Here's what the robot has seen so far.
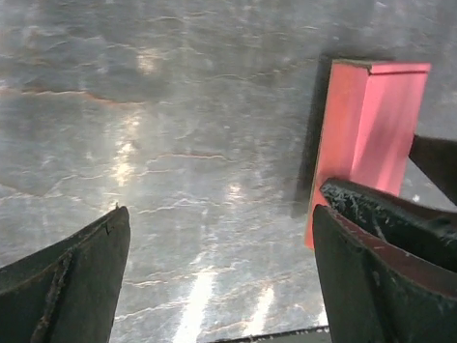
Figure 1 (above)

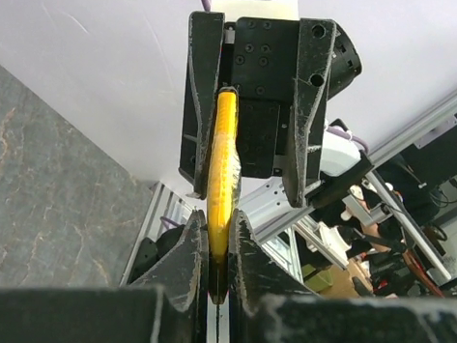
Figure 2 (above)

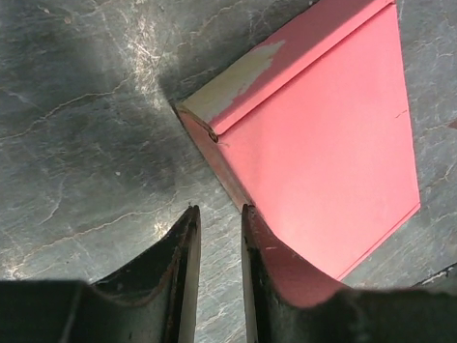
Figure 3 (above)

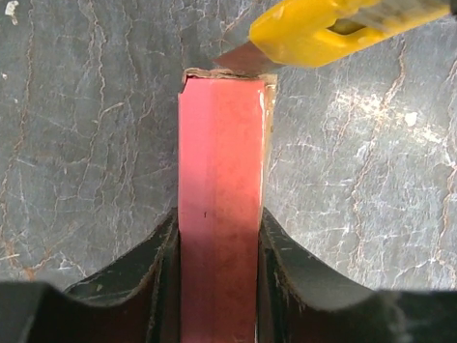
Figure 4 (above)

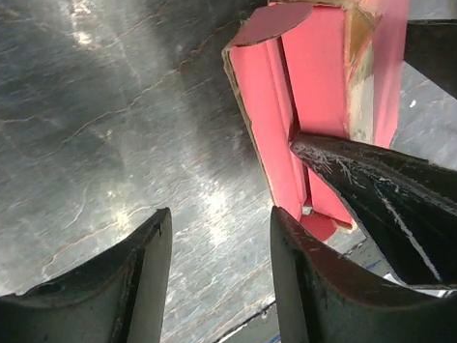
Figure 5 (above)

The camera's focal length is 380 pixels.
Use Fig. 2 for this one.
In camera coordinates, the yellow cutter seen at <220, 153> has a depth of 162 mm.
